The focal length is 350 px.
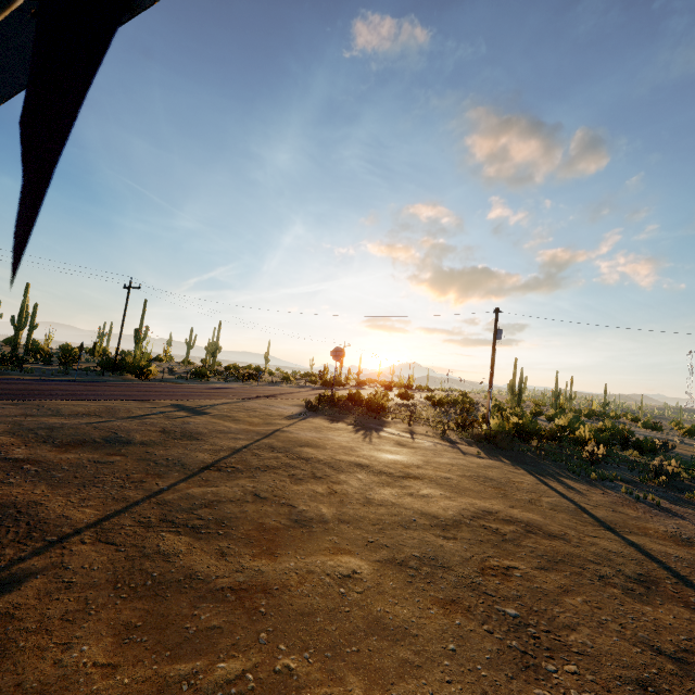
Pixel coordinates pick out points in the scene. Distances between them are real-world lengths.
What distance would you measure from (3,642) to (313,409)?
2007 centimetres

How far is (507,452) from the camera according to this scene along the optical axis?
1845cm

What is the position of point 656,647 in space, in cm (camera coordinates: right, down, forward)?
(415, 403, 466)

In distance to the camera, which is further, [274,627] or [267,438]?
[267,438]

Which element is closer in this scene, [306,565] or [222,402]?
[306,565]

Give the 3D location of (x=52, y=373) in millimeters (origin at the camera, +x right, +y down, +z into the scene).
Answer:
(-20071, 1737, 23656)

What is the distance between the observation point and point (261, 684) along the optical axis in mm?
3426

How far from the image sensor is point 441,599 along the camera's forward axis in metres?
5.13

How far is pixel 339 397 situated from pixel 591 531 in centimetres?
2002

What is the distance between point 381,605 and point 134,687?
297cm

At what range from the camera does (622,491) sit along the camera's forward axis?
42.6 ft

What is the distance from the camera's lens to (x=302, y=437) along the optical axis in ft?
47.5

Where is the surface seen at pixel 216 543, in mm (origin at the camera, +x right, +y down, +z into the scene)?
(-2215, 3318, 5883)

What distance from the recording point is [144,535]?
5.79 metres

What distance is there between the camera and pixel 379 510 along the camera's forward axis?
8.14 metres

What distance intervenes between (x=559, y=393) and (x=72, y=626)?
267 ft

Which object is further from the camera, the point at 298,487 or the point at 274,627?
the point at 298,487

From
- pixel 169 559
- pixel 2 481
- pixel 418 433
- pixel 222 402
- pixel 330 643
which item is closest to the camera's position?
pixel 330 643

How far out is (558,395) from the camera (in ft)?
231

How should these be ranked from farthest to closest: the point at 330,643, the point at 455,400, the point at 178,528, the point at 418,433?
the point at 455,400
the point at 418,433
the point at 178,528
the point at 330,643

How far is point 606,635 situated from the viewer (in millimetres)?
4762

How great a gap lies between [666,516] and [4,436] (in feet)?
64.2

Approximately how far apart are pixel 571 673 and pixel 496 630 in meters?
0.85
